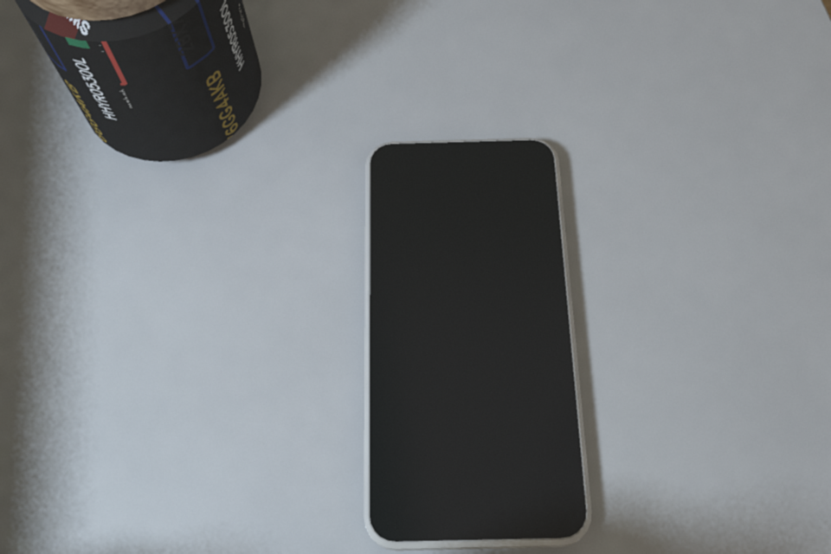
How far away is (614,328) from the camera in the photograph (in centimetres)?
35.3

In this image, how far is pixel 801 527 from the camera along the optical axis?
1.055 feet

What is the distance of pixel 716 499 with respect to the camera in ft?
1.070

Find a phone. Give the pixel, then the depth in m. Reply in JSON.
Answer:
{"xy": [470, 350], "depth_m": 0.342}

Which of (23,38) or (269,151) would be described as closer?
(269,151)

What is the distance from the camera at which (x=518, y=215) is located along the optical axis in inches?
14.31

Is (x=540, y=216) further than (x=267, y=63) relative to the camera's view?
No

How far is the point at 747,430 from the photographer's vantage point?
336 mm

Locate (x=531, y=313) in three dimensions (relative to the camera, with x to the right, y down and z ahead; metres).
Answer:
(0.043, 0.013, 0.347)

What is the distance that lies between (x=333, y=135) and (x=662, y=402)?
0.168 metres

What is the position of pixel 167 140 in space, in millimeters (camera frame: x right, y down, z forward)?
(-96, -53, 366)

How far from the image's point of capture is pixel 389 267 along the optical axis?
35.6cm

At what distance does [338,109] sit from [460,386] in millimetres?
133

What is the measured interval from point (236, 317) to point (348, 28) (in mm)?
140

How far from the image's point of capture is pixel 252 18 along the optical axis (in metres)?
0.416

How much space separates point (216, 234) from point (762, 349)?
212 millimetres

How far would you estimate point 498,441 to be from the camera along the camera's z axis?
0.328 m

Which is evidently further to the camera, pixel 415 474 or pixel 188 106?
pixel 188 106
